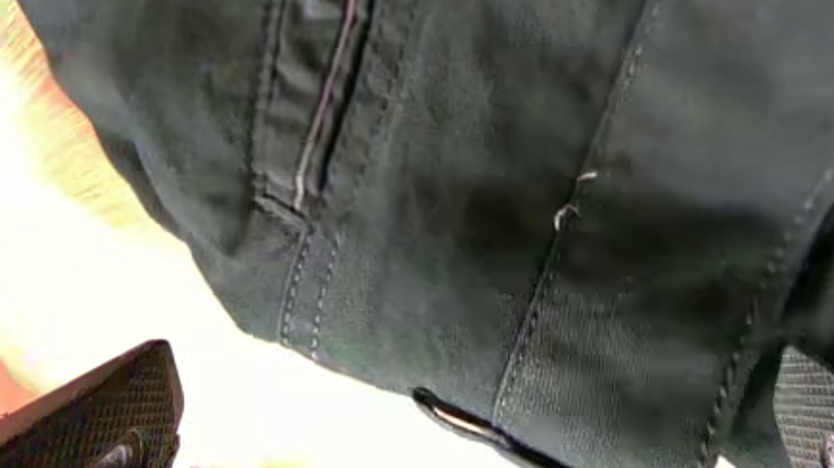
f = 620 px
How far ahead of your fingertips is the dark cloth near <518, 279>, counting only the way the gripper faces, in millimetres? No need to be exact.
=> around 27 mm
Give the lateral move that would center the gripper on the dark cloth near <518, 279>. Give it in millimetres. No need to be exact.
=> right 5 mm
